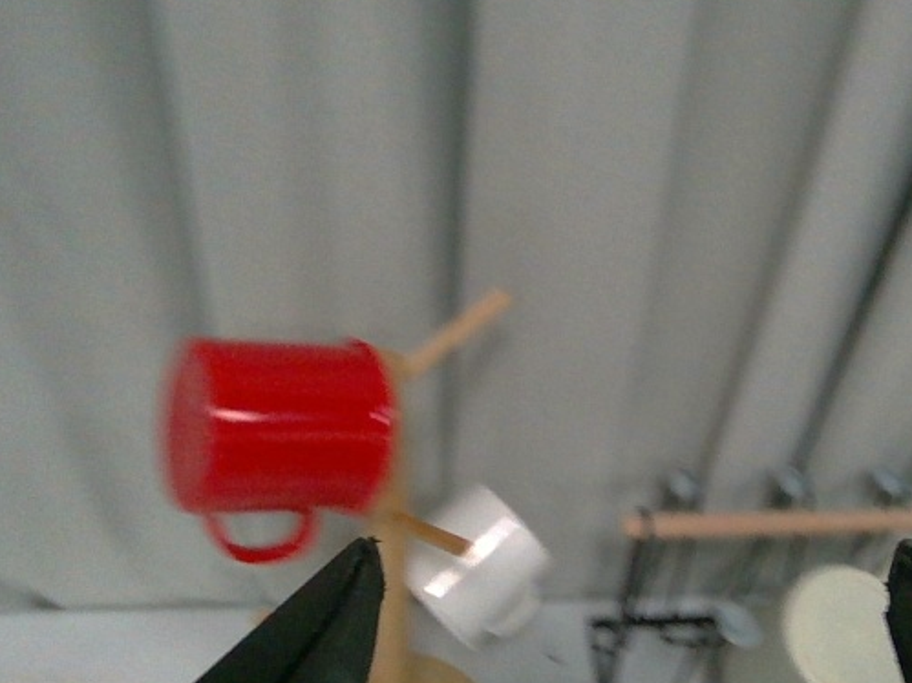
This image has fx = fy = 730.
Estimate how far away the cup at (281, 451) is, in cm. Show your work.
Physical size ~ 8.4 cm
Opposite edges: (165, 451), (392, 451)
Apparent size = 392 - 165 = 227 px
Distance from the camera = focal length * physical size / apparent size = 730 * 8.4 / 227 = 27.0 cm
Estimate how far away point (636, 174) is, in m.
0.330
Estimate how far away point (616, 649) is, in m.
0.458
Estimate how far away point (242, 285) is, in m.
0.343
